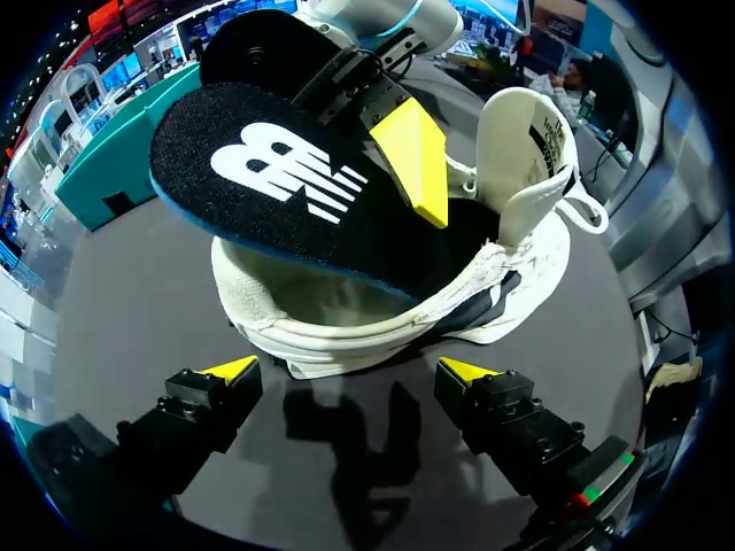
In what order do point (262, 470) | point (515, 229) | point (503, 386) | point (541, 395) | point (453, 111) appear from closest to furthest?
1. point (503, 386)
2. point (515, 229)
3. point (262, 470)
4. point (541, 395)
5. point (453, 111)

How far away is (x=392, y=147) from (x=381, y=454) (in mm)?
192

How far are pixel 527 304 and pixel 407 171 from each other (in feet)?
0.51

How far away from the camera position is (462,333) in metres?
0.17

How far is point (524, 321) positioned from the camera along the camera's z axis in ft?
0.61

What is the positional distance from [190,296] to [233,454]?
15.4 centimetres

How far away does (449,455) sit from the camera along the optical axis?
0.14 m

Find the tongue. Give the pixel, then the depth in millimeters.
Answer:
(523, 138), 83 millimeters

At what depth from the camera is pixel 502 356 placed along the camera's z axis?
0.17 meters

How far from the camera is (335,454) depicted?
14.5 cm

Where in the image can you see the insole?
(277, 185)

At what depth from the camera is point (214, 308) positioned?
19.5 centimetres

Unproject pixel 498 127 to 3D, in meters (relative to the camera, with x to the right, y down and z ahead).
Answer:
(0.067, -0.070, 0.086)

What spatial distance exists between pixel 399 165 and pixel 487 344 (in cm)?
17.0

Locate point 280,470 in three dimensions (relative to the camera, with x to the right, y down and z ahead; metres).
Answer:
(-0.061, 0.151, 0.135)

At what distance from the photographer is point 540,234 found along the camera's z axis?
5.93 inches

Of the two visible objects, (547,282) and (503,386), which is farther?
(547,282)

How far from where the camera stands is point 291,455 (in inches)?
5.60

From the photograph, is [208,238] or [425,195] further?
[208,238]
